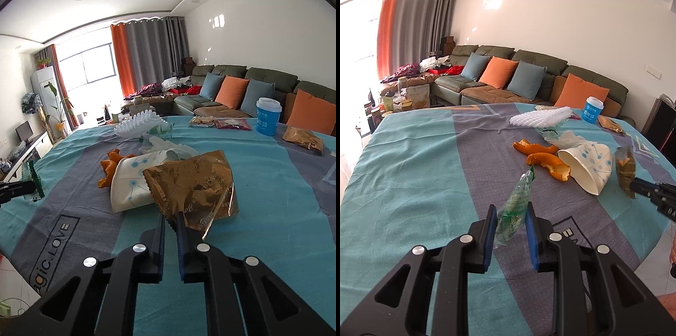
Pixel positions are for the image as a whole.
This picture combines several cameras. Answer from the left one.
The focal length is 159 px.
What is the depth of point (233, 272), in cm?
6.2
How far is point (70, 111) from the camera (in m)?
2.886
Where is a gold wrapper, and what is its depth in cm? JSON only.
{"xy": [194, 186], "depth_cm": 12.7}
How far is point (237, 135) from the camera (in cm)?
29.8
